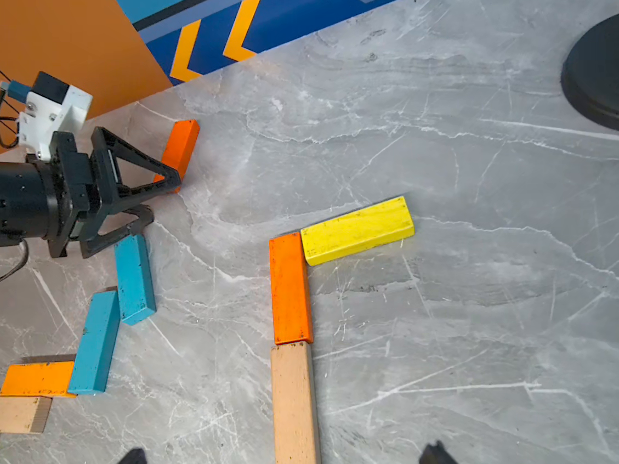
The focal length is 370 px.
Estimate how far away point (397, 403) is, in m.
0.26
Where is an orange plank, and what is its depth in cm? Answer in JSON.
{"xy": [39, 379], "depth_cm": 35.6}
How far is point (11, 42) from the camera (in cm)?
48.1
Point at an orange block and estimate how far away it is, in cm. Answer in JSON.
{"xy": [292, 308], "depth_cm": 29.5}
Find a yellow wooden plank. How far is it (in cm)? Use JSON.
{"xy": [376, 226], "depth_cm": 30.2}
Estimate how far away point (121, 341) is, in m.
0.36
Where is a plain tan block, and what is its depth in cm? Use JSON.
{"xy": [295, 426], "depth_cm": 25.7}
